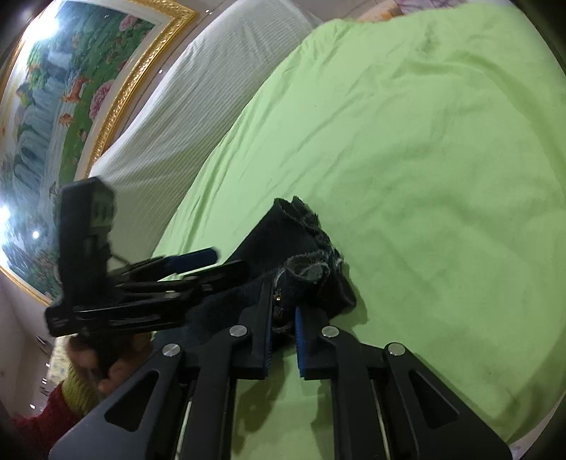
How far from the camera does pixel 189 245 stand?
1.428 feet

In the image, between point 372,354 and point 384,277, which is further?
point 384,277

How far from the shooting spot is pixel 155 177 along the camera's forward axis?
22.22 inches

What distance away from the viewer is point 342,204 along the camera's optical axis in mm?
165

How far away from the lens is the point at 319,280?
4.28 inches

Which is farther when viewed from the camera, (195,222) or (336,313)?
(195,222)

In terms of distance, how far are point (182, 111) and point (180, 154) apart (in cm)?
12.9

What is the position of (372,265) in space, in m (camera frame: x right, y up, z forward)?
(0.056, -0.018, 0.124)

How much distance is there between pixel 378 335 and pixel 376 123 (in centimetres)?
17.4

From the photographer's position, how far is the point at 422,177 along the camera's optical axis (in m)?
0.115

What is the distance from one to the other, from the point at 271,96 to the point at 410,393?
52.0 centimetres

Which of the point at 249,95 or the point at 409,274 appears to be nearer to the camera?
the point at 409,274

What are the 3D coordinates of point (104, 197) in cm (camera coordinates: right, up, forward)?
(-10.7, 2.3, 9.9)

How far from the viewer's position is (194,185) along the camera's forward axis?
55.8 centimetres

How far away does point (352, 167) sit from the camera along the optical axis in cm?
17.2

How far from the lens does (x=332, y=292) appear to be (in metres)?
0.119

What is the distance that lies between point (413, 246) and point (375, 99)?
0.555 feet
